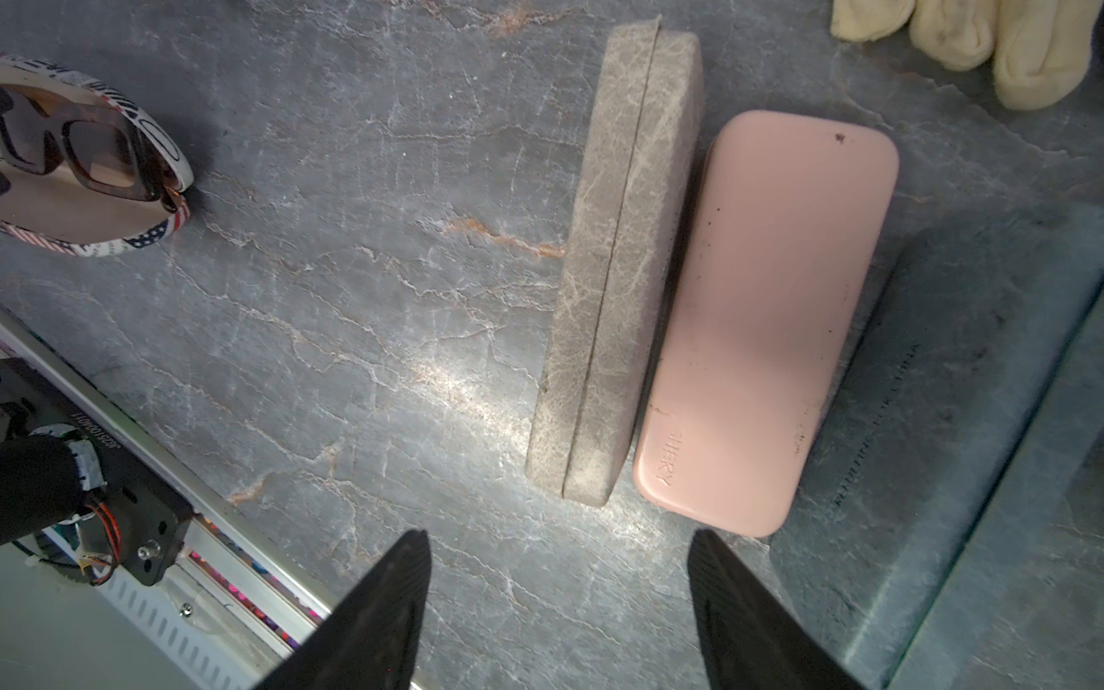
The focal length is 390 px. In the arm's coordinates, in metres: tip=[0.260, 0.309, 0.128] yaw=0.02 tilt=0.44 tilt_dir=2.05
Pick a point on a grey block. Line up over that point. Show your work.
Grey block: at (646, 118)
Going straight down, the gripper lands at: (582, 473)
Error right in the image ~ 0.020 m
Error up in the image ~ 0.115 m
Image right, in the arm's axes = (cos(yaw), sin(yaw)) = (cos(0.02), sin(0.02)) = (1.000, 0.020)
Image up, in the arm's axes = (-sin(yaw), cos(yaw)) = (-0.020, 1.000)
Move = error right * image right + error up * image up = 0.020 * (1.000, 0.020) + 0.115 * (-0.020, 1.000) = (0.018, 0.115) m
Target = tip + move = (0.260, 0.309) + (0.018, 0.115) = (0.278, 0.424) m
Length of the move = sqrt(0.018**2 + 0.115**2) = 0.116 m
Lined up before moving (within 0.02 m)? 0.116 >= 0.02, so no
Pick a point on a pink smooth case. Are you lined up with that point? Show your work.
Pink smooth case: at (799, 183)
Going straight down, the gripper lands at: (582, 473)
Error right in the image ~ 0.079 m
Error up in the image ~ 0.102 m
Image right, in the arm's axes = (cos(yaw), sin(yaw)) = (cos(0.02), sin(0.02)) = (1.000, 0.020)
Image up, in the arm's axes = (-sin(yaw), cos(yaw)) = (-0.020, 1.000)
Move = error right * image right + error up * image up = 0.079 * (1.000, 0.020) + 0.102 * (-0.020, 1.000) = (0.077, 0.104) m
Target = tip + move = (0.260, 0.309) + (0.077, 0.104) = (0.337, 0.413) m
Length of the move = sqrt(0.077**2 + 0.104**2) = 0.129 m
Lined up (within 0.02 m)? 0.129 >= 0.02, so no
